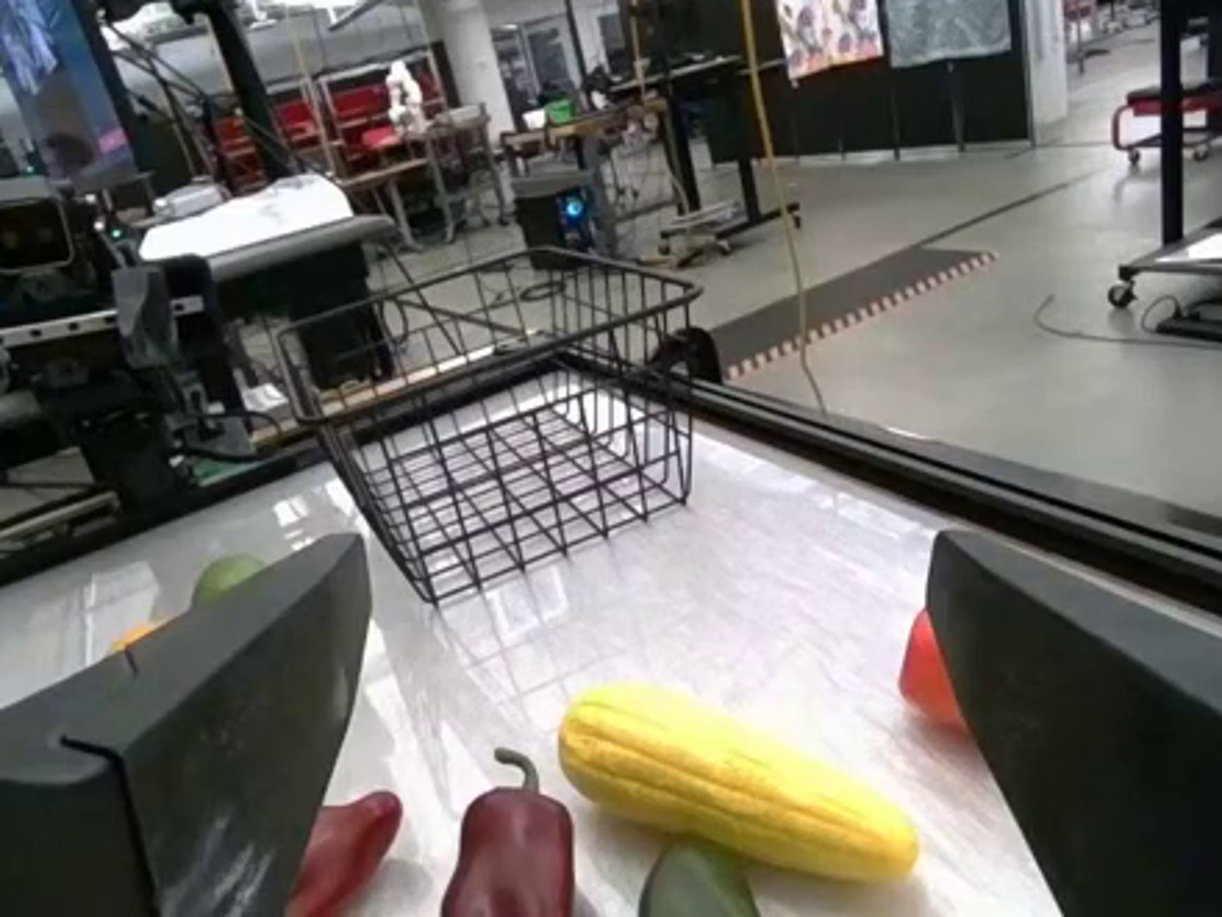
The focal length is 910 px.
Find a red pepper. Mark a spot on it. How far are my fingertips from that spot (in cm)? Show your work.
Where the fingertips would meet: pixel (652, 579), depth ≈ 10.9 cm
Red pepper: pixel (515, 865), depth ≈ 25.5 cm
Forward = object depth - fingertip depth = 25.5 - 10.9 = 14.6 cm
Right of the fingertips ≈ -2.4 cm
Down from the fingertips ≈ 10.6 cm
Total distance = sqrt(forward^2 + right^2 + down^2) = sqrt(14.6^2 + (-2.4)^2 + 10.6^2) = 18.2 cm
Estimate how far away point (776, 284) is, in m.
3.807
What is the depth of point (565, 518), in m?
0.540
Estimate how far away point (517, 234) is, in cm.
492.4
